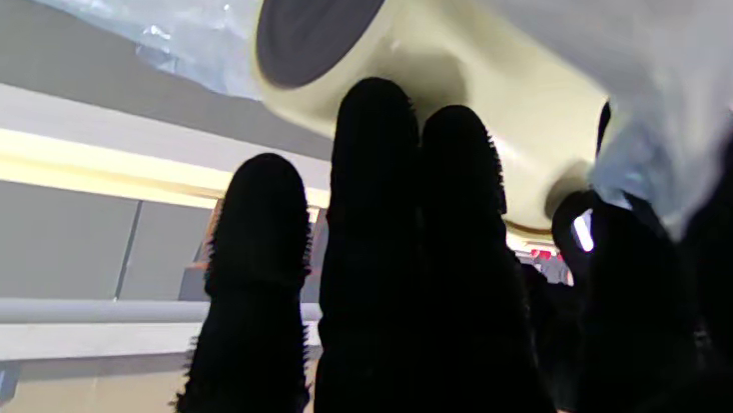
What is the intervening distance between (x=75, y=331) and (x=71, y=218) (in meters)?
0.092

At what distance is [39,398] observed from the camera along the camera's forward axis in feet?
1.622

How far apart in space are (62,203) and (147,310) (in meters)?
0.116

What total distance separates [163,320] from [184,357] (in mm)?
42

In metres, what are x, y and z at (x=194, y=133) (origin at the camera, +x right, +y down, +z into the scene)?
(-0.157, -0.071, 0.549)

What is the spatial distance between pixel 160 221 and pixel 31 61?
16.2cm

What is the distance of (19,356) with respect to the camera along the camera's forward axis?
48.3cm

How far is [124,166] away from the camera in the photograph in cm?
51.5

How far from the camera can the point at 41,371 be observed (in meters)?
0.493

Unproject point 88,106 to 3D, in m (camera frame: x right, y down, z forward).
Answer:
(-0.224, -0.085, 0.494)

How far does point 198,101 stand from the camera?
550 millimetres

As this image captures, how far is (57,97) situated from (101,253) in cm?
13.2

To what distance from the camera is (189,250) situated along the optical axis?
0.554m

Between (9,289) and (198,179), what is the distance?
0.160 meters

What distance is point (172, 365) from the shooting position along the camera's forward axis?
1.818 feet

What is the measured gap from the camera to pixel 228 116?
56.8 centimetres

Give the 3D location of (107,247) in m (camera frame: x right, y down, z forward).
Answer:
(-0.212, 0.031, 0.513)

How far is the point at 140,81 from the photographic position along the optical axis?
1.696 ft
